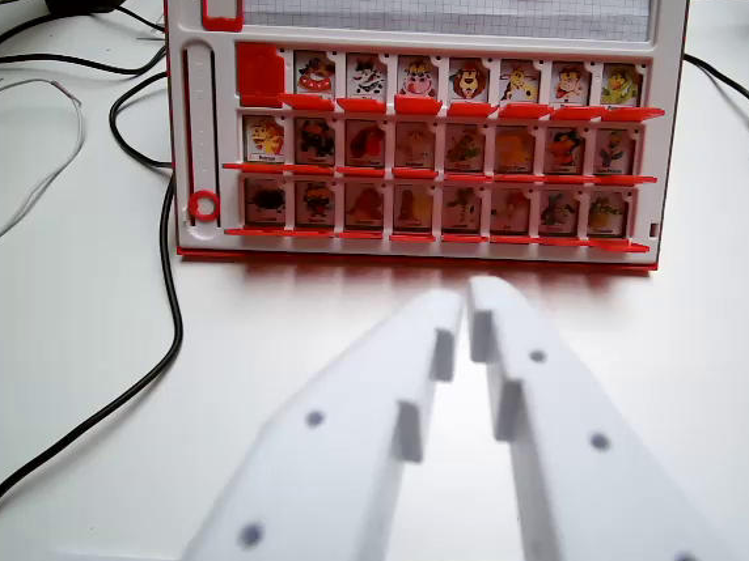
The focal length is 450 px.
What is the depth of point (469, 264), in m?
0.301
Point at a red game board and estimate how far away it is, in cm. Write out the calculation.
Location: (419, 113)
Edges: (171, 100), (673, 105)
Span in the image = sqrt((673 - 171)**2 + (105 - 100)**2) = 502 px
Physical span ~ 30.2 cm
Distance from the camera = focal length * physical span / span in the image = 450 * 30.2 / 502 = 27.1 cm
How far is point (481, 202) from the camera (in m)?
0.291
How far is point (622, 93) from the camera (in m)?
0.281
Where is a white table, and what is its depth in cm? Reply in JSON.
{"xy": [740, 335], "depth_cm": 27.3}
